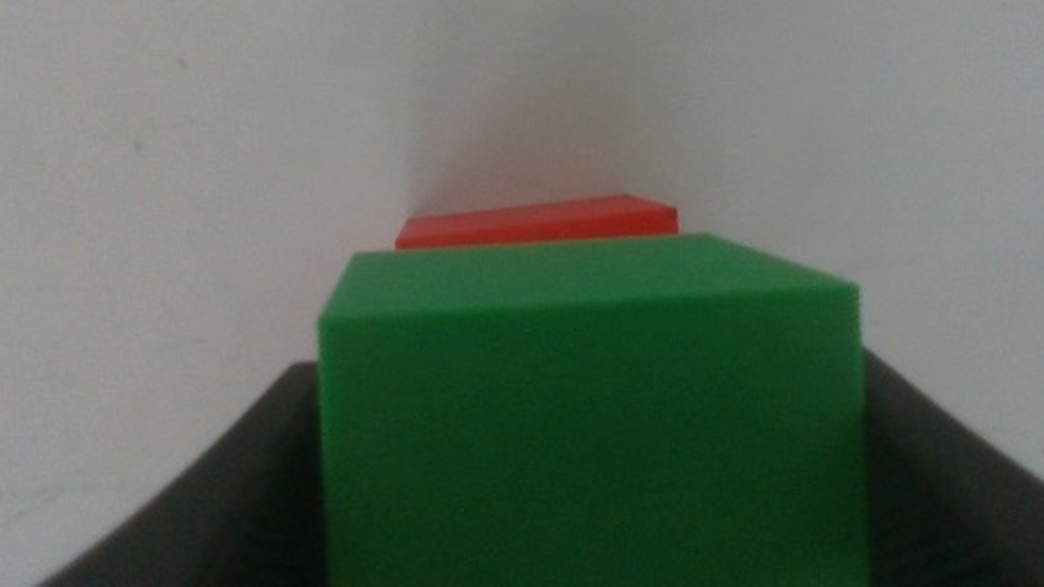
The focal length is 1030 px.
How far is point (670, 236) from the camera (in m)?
0.190
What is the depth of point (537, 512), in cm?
9.7
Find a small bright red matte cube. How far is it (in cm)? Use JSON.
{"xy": [608, 218], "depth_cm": 20.0}
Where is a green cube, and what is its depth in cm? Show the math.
Pixel: (592, 393)
Edge pixels: (323, 411), (862, 411)
Span in the image = 862 - 323 = 539 px
Physical span ≈ 5.2 cm
Distance from the camera = focal length · physical span / span in the image = 1030 · 5.2 / 539 = 9.9 cm
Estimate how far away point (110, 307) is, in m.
0.210
